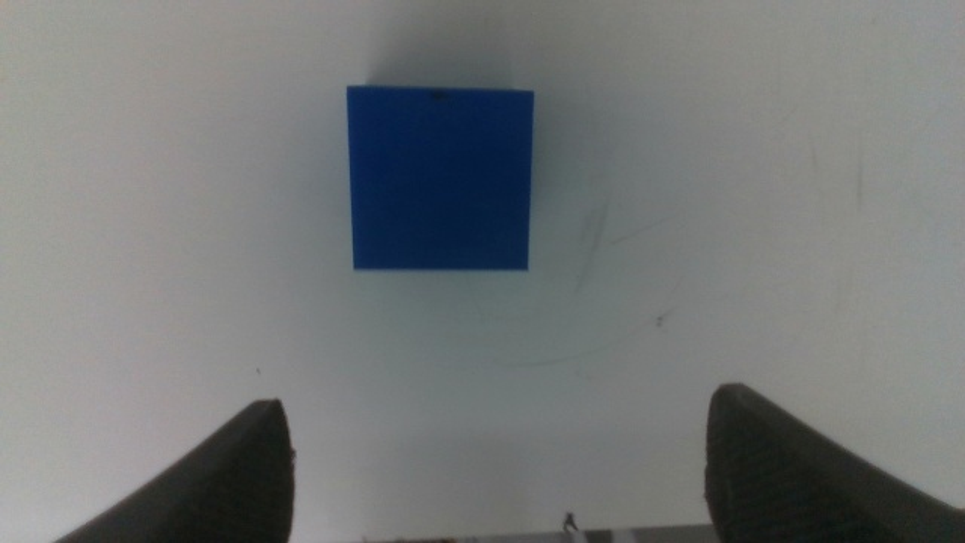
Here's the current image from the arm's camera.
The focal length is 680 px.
Prompt: I'd like to know the width of the blue cube. Reply in plain English.
Response: From the image, the width of the blue cube is estimated at 5.3 centimeters.

